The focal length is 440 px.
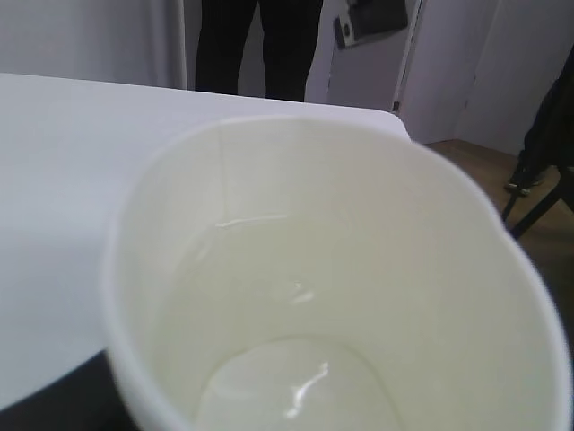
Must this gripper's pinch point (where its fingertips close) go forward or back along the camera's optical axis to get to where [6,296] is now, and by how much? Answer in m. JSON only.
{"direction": "forward", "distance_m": 0.124}

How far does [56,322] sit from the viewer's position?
0.235 m

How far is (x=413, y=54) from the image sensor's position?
1.939 metres

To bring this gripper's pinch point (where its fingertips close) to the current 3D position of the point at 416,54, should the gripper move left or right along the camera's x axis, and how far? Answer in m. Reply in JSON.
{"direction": "right", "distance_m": 0.564}

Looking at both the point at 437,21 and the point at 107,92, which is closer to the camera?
the point at 107,92

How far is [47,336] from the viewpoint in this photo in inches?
8.96

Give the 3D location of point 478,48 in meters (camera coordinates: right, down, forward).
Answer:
(0.862, -0.687, 2.005)

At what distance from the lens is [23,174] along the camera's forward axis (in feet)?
1.165

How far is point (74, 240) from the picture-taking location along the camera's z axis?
295 millimetres

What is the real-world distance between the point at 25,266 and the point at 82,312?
0.181 ft

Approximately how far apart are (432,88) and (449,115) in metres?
0.195

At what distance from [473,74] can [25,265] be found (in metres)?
2.174

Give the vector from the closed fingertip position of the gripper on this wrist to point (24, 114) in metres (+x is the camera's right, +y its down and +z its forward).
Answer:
(-0.266, -0.118, 0.326)

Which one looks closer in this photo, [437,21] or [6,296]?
[6,296]

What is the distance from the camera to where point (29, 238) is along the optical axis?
0.290 metres

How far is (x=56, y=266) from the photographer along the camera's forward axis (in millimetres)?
272

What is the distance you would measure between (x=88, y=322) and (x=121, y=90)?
36.0 cm

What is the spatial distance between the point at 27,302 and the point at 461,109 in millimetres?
2226

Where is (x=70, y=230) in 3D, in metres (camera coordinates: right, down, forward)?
(-0.148, 0.020, 0.303)

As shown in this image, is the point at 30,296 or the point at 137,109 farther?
the point at 137,109

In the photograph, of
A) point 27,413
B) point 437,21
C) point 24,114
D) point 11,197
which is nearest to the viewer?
point 27,413

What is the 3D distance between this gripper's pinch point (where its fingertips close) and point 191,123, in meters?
0.380

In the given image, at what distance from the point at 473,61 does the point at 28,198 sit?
2.102 m

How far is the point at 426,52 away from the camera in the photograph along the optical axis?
1952mm

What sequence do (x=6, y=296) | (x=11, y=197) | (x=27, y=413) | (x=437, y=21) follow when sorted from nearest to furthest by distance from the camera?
1. (x=27, y=413)
2. (x=6, y=296)
3. (x=11, y=197)
4. (x=437, y=21)

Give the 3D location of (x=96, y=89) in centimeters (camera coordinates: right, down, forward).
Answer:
(-22.3, -13.0, 51.9)

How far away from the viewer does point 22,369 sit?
209mm
